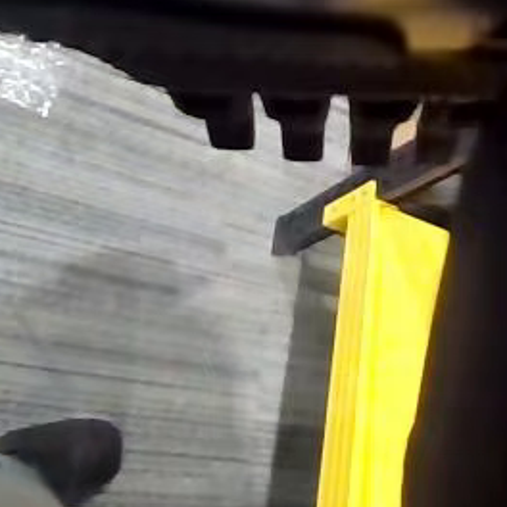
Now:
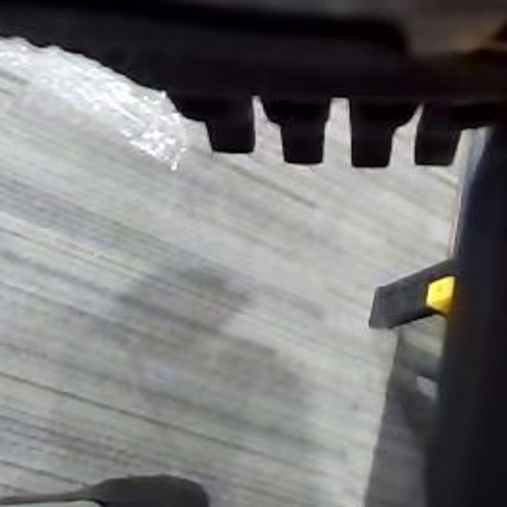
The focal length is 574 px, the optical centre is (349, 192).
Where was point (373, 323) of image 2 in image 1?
[275, 251]
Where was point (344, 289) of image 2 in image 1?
[244, 222]
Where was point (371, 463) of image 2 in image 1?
[283, 379]
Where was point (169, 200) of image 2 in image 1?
[43, 149]
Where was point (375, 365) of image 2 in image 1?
[281, 290]
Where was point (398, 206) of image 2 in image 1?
hidden
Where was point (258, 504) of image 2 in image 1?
[174, 433]
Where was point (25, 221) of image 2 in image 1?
out of view
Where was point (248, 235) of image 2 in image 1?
[134, 177]
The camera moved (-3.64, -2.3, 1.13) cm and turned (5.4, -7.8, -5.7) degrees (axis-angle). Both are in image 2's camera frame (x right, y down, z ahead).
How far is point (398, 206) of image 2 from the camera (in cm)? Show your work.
Same point in image 1: hidden, so can't triangulate
Estimated depth ≈ 80.4 cm
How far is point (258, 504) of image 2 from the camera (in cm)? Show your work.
Same point in image 1: (174, 433)
Lens distortion: small
With the camera's turn undone = (174, 433) rotated by (-5.4, 7.8, 5.7) degrees = (225, 474)
Disparity in x = 225 − 258 = -33 px
Pixels from centre = 225 − 349 = -124 px
Depth = (focal length × move right − pixels from centre × move ahead) ÷ disparity = (574 × (-3.64) − (-124) × 1.13) ÷ (-33) = (-2089.36 − (-140.12)) ÷ (-33) = -1949.24 ÷ (-33) = 59.1 cm
